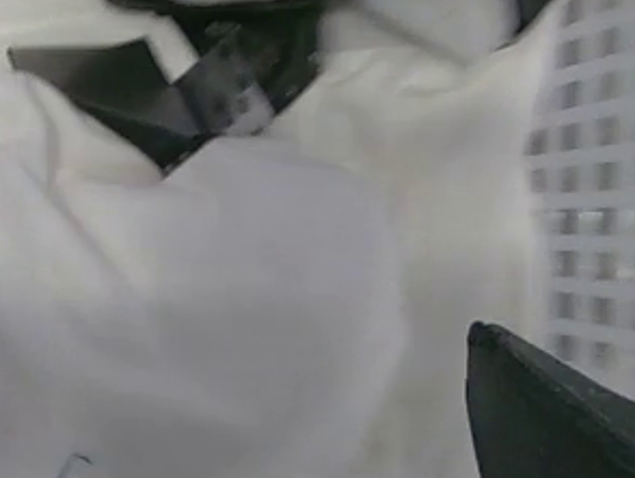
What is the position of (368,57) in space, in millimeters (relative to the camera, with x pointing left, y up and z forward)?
(-13, 46, 217)

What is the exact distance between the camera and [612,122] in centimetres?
19.4

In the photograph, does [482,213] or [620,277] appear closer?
[620,277]

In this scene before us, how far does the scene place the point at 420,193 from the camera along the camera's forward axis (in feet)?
0.731

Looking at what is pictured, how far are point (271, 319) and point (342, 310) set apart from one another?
0.061 ft

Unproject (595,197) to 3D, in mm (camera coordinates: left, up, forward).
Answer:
(-63, 9, 198)

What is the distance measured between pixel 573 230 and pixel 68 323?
0.122 metres

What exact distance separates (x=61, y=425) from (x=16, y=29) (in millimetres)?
97

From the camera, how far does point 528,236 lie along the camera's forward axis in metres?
0.215

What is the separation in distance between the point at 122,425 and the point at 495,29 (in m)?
0.130

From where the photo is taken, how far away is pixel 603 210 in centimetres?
19.6

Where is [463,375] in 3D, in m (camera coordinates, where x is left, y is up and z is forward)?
(-0.037, -0.035, 0.223)

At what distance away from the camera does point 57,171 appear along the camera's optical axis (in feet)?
0.663

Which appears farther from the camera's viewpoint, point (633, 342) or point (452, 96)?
point (452, 96)

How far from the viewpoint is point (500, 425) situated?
13.2 cm

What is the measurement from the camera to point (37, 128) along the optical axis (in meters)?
0.200

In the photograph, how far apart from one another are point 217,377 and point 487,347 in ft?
0.273

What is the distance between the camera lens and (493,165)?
0.712 feet

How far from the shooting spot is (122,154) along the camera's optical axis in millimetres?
210

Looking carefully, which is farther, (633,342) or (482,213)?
(482,213)

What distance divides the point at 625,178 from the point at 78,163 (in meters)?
0.128
